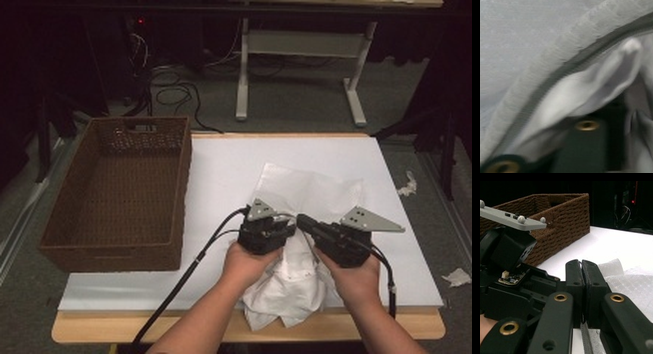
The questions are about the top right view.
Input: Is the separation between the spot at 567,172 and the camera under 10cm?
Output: yes
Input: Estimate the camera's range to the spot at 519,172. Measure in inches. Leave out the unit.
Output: 2.3
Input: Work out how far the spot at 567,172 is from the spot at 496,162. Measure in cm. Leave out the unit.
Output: 1.9
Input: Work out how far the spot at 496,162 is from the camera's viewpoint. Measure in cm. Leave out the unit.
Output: 6.3
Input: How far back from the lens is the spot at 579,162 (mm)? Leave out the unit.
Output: 55
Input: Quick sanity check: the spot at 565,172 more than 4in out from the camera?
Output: no
